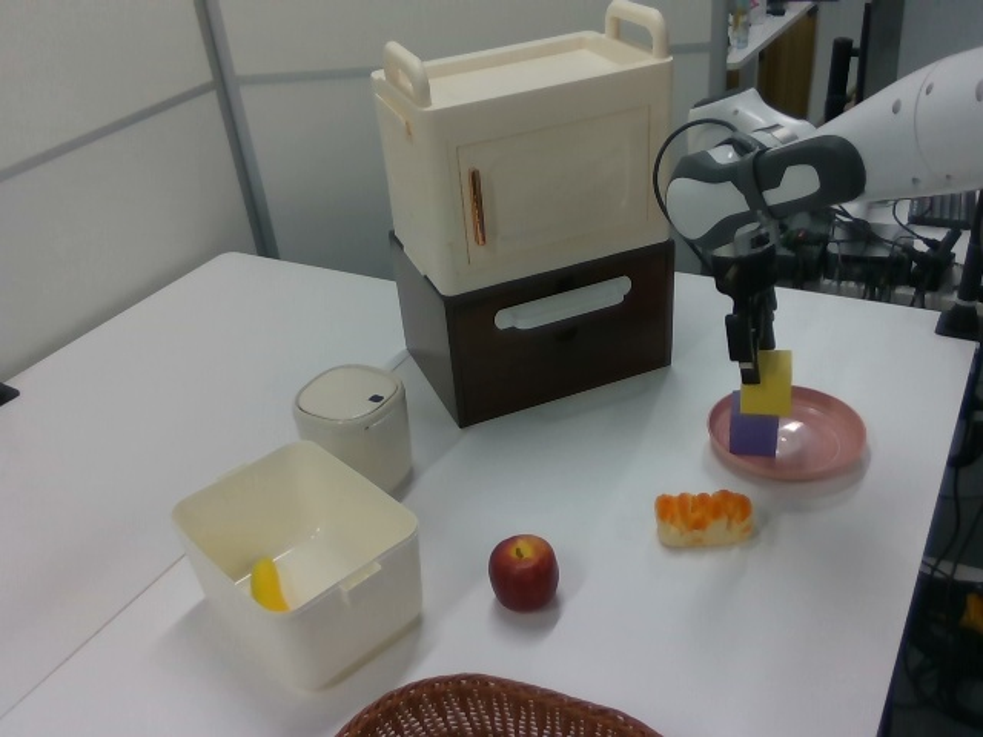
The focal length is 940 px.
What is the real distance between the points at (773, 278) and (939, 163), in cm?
38.5
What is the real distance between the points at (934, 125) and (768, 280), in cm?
39.9
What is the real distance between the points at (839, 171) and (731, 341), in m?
0.348
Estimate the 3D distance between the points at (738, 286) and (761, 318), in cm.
5.3
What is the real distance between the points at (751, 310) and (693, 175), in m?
0.241
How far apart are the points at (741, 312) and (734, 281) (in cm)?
3.7
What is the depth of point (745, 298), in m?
1.116
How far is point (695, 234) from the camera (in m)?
0.971
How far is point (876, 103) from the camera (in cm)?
77.8
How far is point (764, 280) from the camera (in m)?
1.106
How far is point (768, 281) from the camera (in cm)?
111.0
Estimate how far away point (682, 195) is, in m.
0.957
